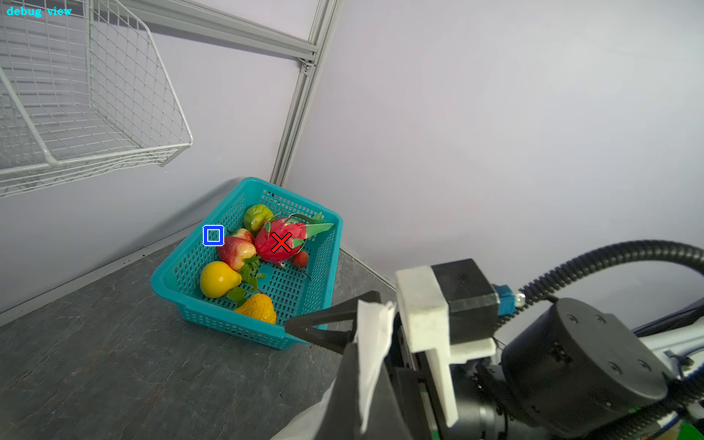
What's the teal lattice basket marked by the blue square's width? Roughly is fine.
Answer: 26 cm
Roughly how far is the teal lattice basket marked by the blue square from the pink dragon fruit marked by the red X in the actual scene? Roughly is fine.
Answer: 13 cm
